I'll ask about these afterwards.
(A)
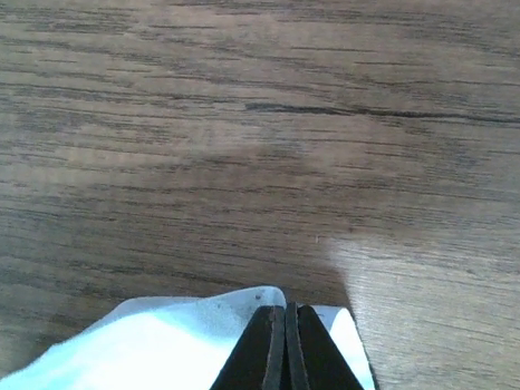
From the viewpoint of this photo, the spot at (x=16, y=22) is 12.6 centimetres away.
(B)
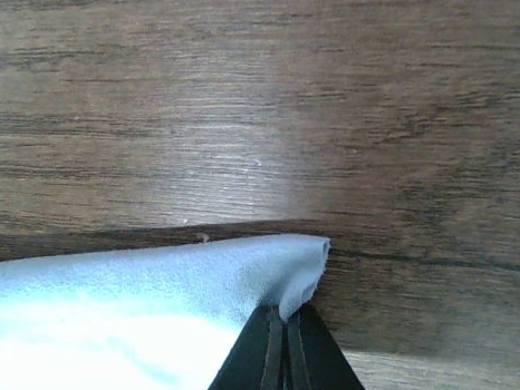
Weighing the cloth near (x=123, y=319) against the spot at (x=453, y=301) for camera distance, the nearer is the spot at (x=453, y=301).
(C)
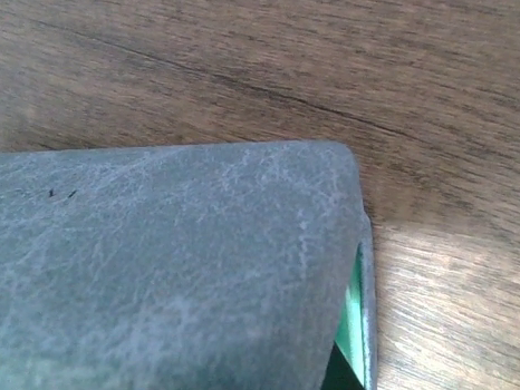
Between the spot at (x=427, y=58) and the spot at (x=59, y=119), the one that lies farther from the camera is the spot at (x=59, y=119).
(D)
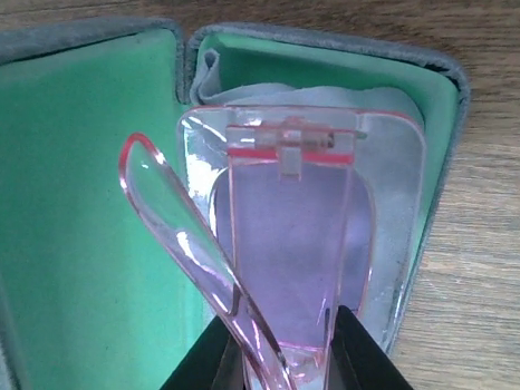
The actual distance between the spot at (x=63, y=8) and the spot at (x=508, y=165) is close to 13.8 centimetres.
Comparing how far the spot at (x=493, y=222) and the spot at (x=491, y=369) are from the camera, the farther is the spot at (x=491, y=369).
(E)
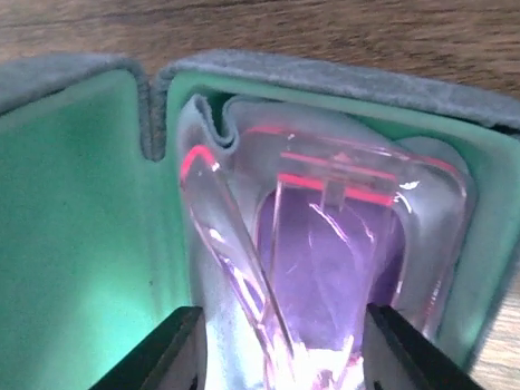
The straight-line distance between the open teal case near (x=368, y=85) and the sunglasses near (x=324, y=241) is 3.4 centimetres.
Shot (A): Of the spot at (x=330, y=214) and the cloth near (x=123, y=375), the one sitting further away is the cloth near (x=123, y=375).
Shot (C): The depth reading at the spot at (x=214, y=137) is 12.2 centimetres.
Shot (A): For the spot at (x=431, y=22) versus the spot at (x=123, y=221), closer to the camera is the spot at (x=431, y=22).
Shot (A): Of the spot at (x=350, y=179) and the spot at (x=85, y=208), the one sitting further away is the spot at (x=85, y=208).
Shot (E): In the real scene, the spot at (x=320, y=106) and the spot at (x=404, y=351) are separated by 4.2 centimetres, point to point.
